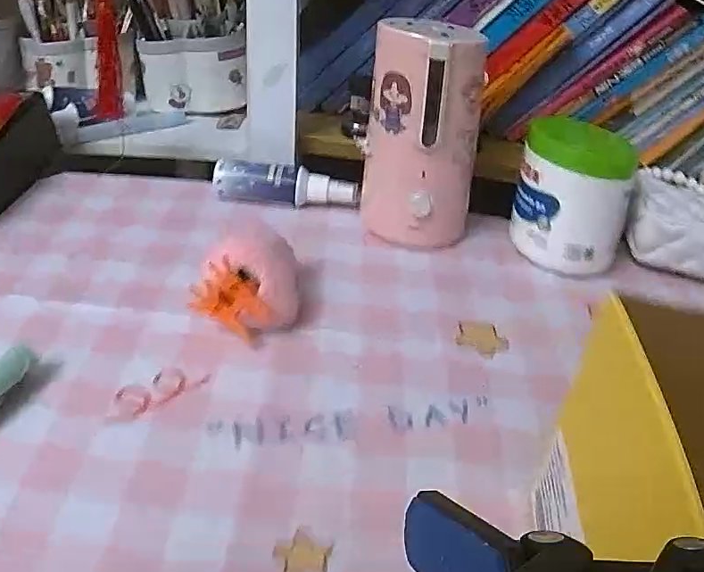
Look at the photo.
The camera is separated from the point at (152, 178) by 58.1 cm.
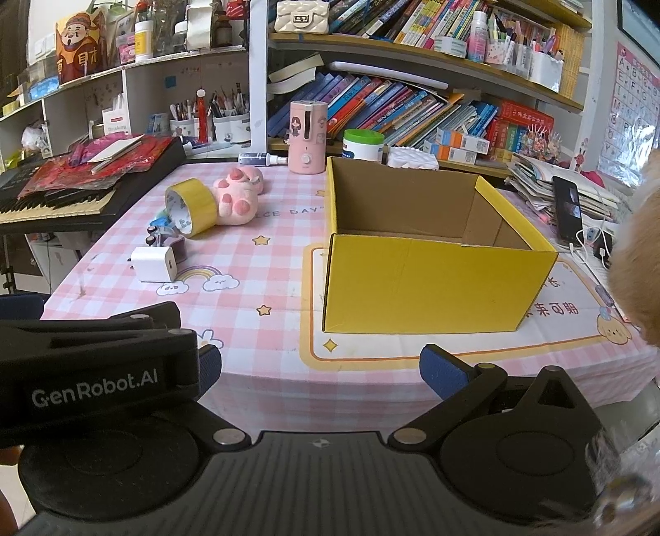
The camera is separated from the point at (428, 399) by 27.1 cm.
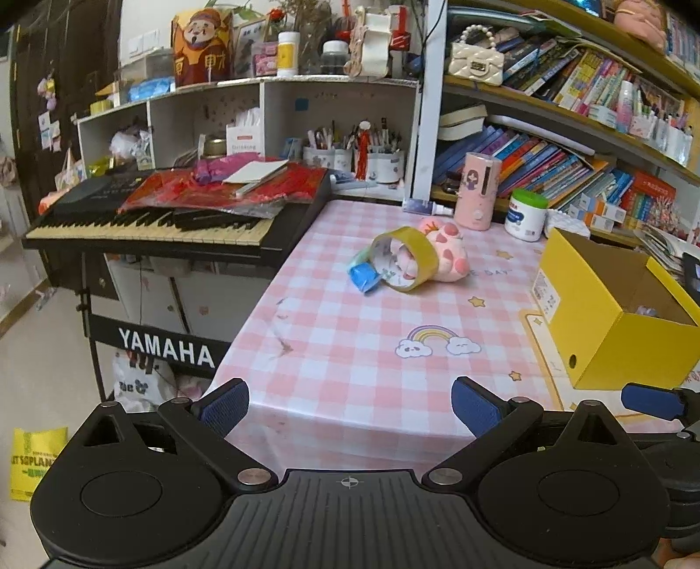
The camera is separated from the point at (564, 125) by 66.3 cm.
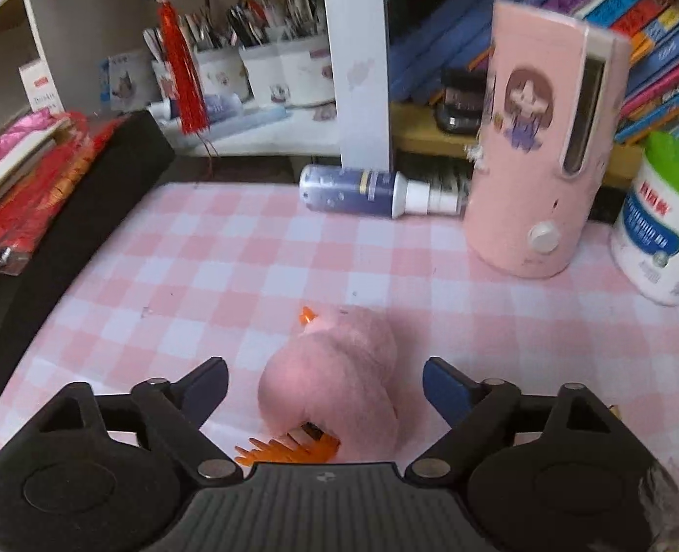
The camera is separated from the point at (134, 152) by 30.6 cm.
